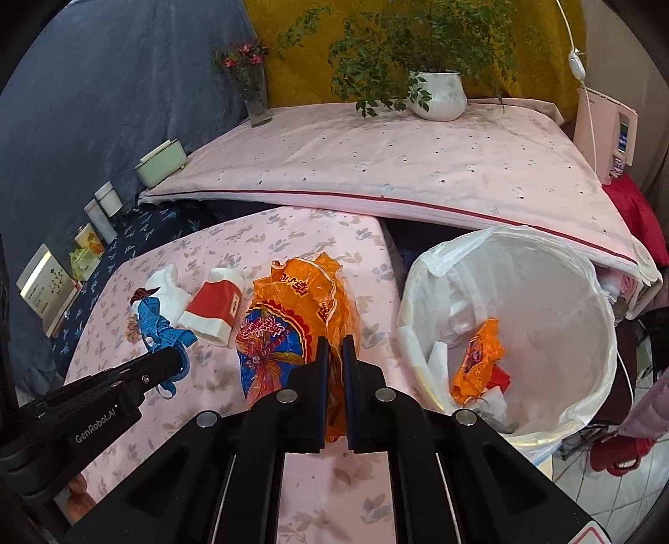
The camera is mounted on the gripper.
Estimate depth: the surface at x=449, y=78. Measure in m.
The camera is 0.434 metres from the surface at x=449, y=78.
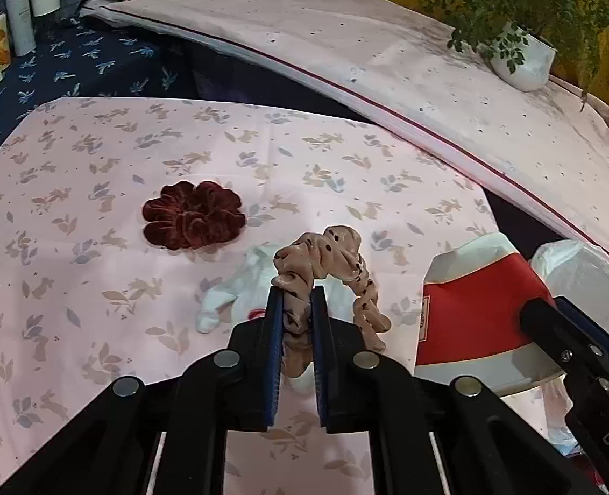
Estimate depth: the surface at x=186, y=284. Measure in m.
The camera is 0.254 metres from the surface at x=186, y=284.
